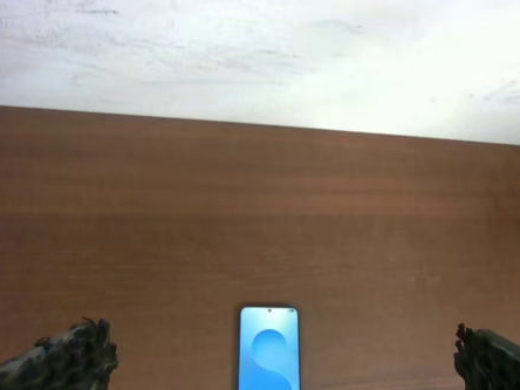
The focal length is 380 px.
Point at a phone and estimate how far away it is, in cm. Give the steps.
Position in the image: (267, 341)
Opposite edges: (239, 364), (299, 364)
Apparent span = 299 - 239 = 60 px
Real span ≈ 7.2 cm
Distance from the camera = focal length · real span / apparent span = 380 · 7.2 / 60 = 45.6 cm
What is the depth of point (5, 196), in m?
0.452
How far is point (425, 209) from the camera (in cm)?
62.1
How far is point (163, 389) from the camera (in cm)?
41.9
